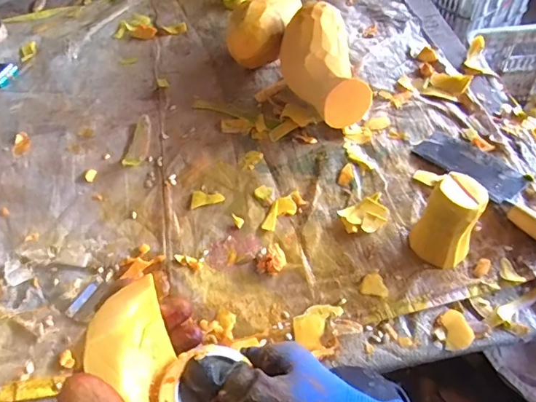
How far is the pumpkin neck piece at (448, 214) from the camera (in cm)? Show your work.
Edges: (473, 178), (428, 263)
Actual size: about 12.6 cm
Size in pixels = sqrt((473 - 428)^2 + (263 - 178)^2) = 96 px
Focal length: about 460 px
Depth = focal length * actual size / size in pixels = 460 * 12.6 / 96 = 60.4 cm
